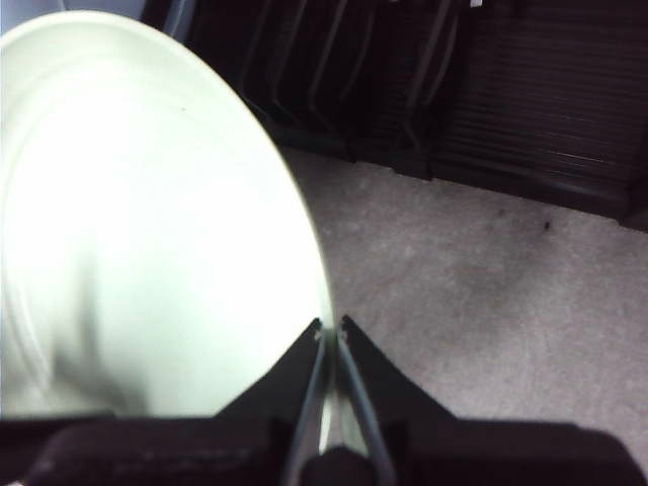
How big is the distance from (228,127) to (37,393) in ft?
0.504

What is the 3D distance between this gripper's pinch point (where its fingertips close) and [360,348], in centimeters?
1.6

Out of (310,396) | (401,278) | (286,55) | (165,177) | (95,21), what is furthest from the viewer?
(401,278)

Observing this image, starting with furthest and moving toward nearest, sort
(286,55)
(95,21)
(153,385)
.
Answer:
(286,55) > (153,385) > (95,21)

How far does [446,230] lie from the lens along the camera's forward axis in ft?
0.875

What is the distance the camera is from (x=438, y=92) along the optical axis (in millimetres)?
252

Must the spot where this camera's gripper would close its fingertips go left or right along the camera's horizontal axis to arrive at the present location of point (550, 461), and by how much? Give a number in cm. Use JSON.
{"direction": "right", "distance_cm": 2.4}

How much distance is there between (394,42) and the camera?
280 millimetres

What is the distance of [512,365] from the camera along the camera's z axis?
0.243 meters

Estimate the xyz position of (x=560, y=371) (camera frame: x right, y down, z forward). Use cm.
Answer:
(11.6, 6.6, 23.4)

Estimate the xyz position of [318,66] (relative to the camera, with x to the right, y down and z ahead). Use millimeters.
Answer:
(-7, -89, 231)

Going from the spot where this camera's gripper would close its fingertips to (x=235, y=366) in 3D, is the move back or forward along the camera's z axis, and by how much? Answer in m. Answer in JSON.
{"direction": "forward", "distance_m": 0.037}

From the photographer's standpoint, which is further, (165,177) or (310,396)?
(165,177)

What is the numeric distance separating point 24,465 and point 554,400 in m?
0.232

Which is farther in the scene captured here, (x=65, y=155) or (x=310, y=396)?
(x=65, y=155)

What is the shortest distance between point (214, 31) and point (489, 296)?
0.269 m

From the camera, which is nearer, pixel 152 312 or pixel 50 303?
pixel 152 312

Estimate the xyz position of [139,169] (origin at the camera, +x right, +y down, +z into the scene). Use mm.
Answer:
(-68, -26, 162)

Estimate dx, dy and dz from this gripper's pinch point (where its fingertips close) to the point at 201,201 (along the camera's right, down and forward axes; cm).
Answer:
(-4.4, -4.3, 2.9)

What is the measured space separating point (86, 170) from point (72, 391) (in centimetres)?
9.9

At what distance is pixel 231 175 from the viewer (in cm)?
14.3

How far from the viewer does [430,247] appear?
26.9cm

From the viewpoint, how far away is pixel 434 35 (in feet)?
0.666

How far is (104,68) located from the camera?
0.488 ft

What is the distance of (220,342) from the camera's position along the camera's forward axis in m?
0.163

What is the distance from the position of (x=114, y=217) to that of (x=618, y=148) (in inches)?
9.27

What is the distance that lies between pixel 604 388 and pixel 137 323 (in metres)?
0.219
